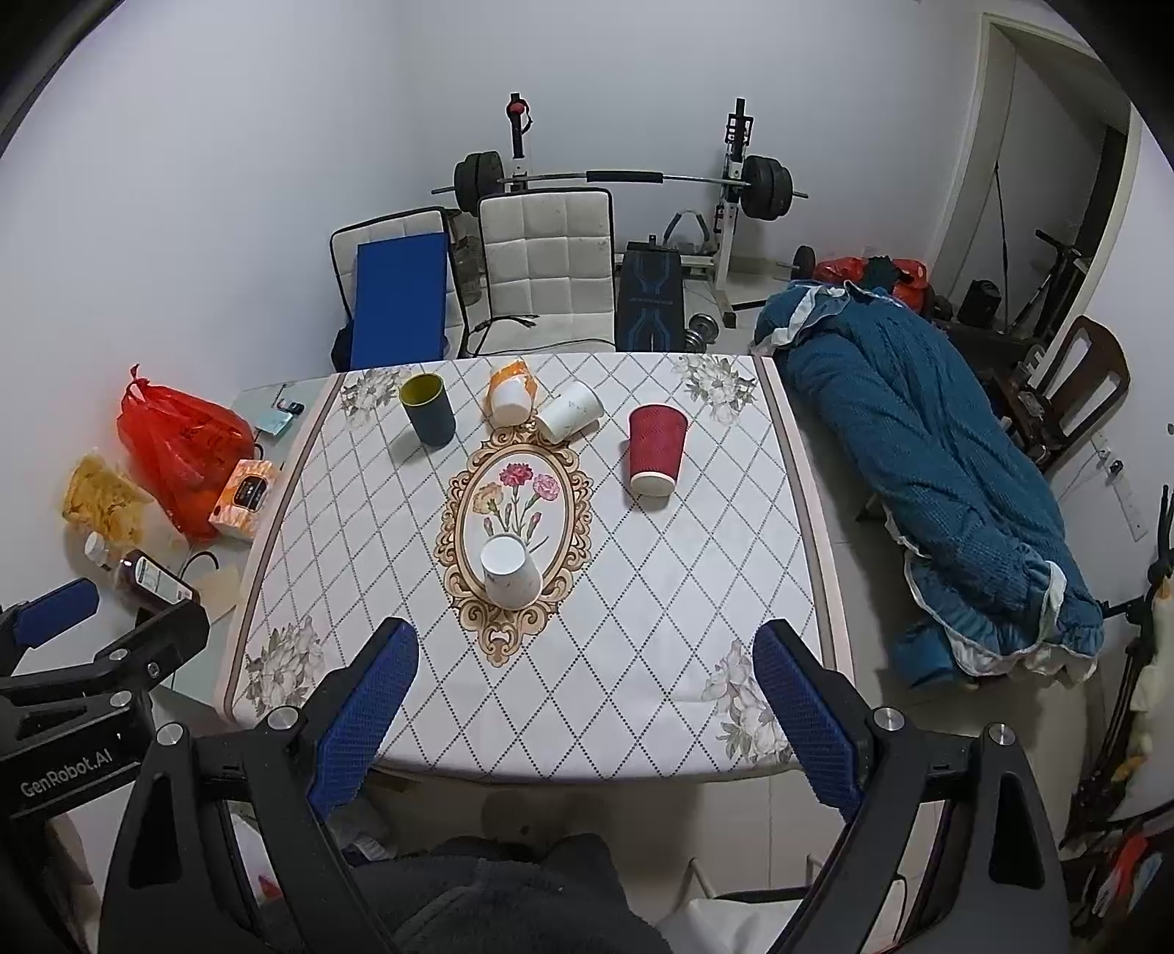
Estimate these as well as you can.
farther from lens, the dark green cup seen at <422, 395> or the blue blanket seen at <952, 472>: the blue blanket
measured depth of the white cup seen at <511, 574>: 49.3 centimeters
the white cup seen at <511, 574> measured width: 6.3 centimeters
